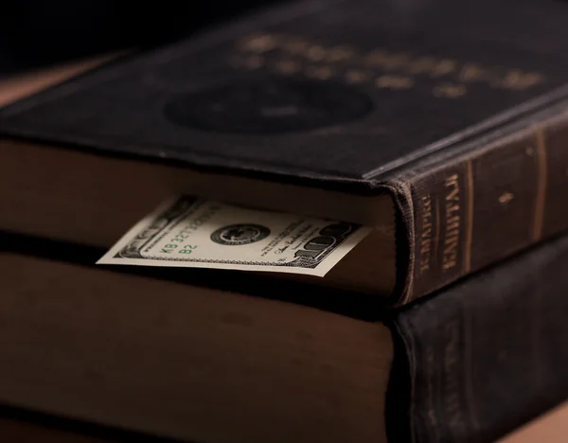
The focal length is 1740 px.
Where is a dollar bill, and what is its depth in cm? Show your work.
Pixel: (234, 239)
Endpoints: (122, 238), (359, 241)
Apparent size = sqrt((359 - 122)^2 + (241 - 238)^2) = 237 px
Physical size ≈ 6.5 cm
Distance = focal length * physical size / apparent size = 1740 * 6.5 / 237 = 47.7 cm
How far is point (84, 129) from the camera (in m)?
0.52
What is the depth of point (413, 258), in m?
0.47
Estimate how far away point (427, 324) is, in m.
0.48
